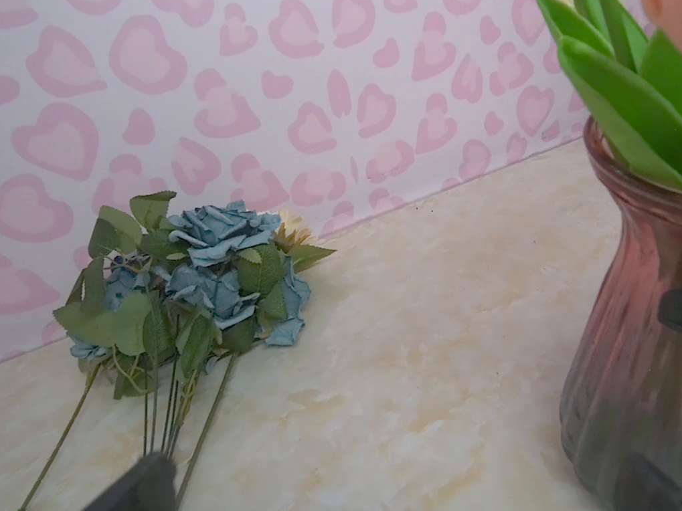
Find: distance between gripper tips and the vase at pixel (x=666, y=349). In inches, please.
6 in
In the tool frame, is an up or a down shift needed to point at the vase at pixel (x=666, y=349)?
down
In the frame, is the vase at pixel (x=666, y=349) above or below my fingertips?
above
